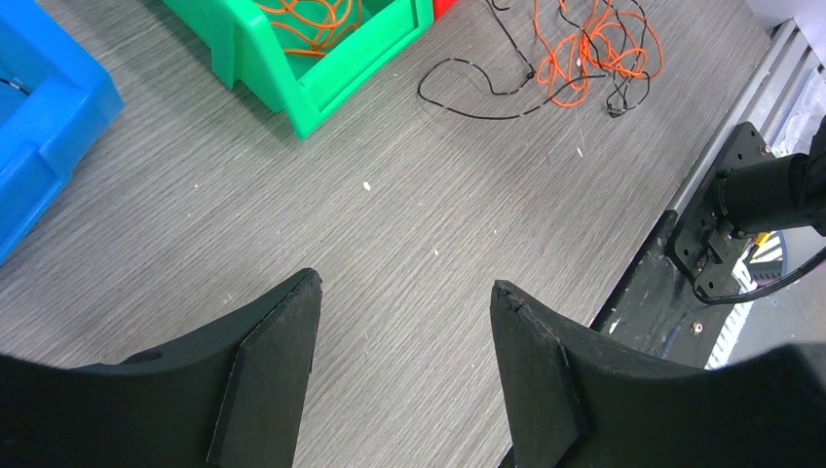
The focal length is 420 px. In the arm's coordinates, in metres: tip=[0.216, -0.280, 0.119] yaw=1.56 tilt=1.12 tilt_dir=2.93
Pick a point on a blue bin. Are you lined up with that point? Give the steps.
Blue bin: pixel (61, 104)
Going straight down, the gripper lands at: (336, 302)
Gap right in the picture ≈ -0.123 m
Gap up in the picture ≈ 0.070 m
Picture right, in the arm's axes = (cos(yaw), sin(yaw)) = (cos(1.56), sin(1.56)) = (0.011, 1.000)
Picture up, in the arm's axes = (-sin(yaw), cos(yaw)) = (-1.000, 0.011)
Move = gap right * picture right + gap up * picture up = -0.123 * (0.011, 1.000) + 0.070 * (-1.000, 0.011) = (-0.071, -0.122) m
Target = tip + move = (0.216, -0.280) + (-0.071, -0.122) = (0.145, -0.402) m
Length of the move = sqrt((-0.071)^2 + (-0.122)^2) = 0.141 m
Lined up (within 0.02 m)? 0.141 >= 0.02, so no
